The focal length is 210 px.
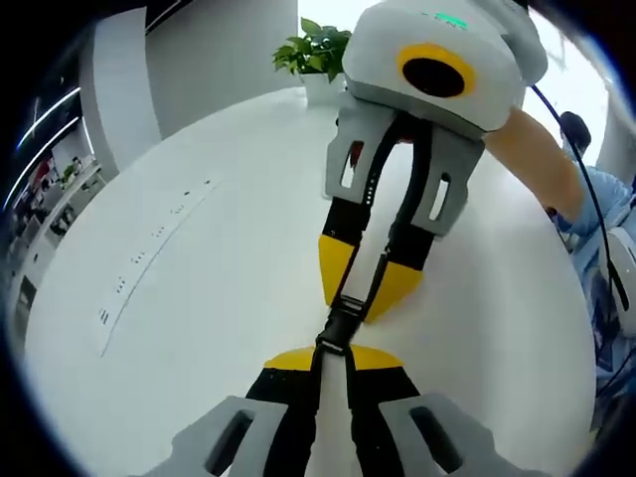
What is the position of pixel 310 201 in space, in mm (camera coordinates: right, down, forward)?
(-18, -50, 216)

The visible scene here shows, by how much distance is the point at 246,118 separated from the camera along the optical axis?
1.699ft

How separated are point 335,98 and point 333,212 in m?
0.72

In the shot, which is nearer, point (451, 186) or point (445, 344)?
point (451, 186)

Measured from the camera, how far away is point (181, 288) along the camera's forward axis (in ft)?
0.48

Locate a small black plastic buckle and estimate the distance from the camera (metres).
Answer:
(340, 324), 0.124 metres

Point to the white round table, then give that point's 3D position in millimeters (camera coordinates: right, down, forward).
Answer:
(200, 328), at (-92, 58, 125)

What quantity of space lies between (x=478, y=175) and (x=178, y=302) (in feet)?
1.46

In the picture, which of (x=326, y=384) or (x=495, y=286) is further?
(x=495, y=286)

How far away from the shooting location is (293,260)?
165 millimetres

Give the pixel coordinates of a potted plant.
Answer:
(318,50)

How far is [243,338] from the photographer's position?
0.402ft

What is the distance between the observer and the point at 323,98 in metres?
0.60

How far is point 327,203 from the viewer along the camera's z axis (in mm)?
213

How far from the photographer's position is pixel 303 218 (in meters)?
0.20

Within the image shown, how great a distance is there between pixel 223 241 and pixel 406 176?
235 millimetres

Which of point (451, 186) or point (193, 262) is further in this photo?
point (193, 262)

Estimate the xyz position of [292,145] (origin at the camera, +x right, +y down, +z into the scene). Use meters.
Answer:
(-0.060, -0.177, 0.327)

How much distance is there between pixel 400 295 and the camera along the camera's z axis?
0.357ft

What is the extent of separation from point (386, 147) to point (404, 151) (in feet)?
0.89
